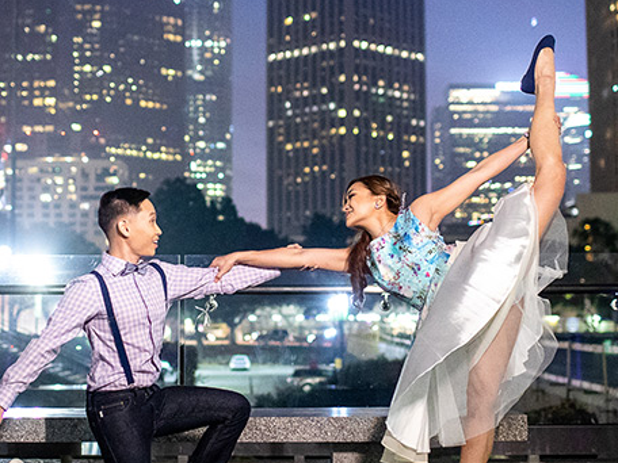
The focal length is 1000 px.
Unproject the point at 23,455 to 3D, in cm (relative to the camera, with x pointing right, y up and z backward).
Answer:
(-212, -166, -742)

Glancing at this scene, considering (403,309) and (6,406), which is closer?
(6,406)

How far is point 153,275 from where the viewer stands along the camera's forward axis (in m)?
5.08

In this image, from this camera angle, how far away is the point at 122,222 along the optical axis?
501cm

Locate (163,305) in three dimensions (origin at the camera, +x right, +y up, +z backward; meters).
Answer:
(-0.75, -0.38, -5.15)

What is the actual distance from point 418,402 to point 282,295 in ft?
9.50

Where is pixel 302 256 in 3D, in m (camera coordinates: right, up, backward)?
(-0.03, -0.13, -5.20)

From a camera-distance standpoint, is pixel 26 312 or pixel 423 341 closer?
pixel 423 341

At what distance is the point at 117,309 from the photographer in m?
4.95

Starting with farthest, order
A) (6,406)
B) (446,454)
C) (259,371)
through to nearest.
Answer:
1. (259,371)
2. (446,454)
3. (6,406)

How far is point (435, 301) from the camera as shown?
503 centimetres

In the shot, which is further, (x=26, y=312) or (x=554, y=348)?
(x=26, y=312)

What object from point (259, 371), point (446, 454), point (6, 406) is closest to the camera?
point (6, 406)

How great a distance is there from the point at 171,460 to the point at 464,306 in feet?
10.7

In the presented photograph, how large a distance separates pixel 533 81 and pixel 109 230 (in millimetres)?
2354

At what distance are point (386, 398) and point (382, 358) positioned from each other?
35cm

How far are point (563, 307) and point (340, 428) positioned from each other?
3.55m

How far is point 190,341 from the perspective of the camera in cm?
774

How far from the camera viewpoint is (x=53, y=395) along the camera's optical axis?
8.21m

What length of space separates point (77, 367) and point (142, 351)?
3.10 m

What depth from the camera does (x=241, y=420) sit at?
211 inches

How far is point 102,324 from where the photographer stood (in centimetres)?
499

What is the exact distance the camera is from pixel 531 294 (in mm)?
5136
